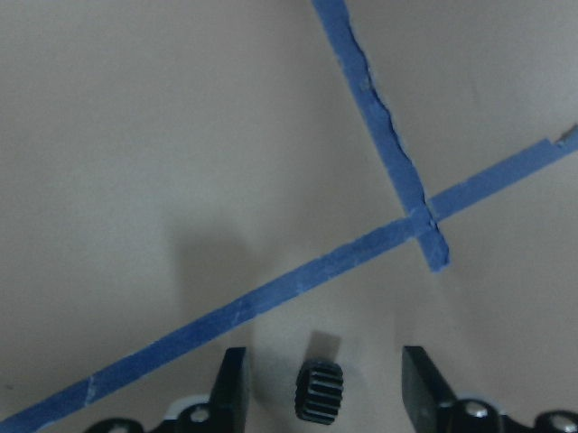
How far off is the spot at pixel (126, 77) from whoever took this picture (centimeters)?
Estimated at 13.7 centimeters.

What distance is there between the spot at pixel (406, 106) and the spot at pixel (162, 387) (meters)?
~0.138 meters

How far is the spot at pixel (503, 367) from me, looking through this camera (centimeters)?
I'd estimate 17.3 centimeters.

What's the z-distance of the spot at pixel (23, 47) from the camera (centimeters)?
13.3 centimeters, roughly.

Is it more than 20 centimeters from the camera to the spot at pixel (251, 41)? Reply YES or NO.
NO

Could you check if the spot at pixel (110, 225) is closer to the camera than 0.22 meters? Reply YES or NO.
YES

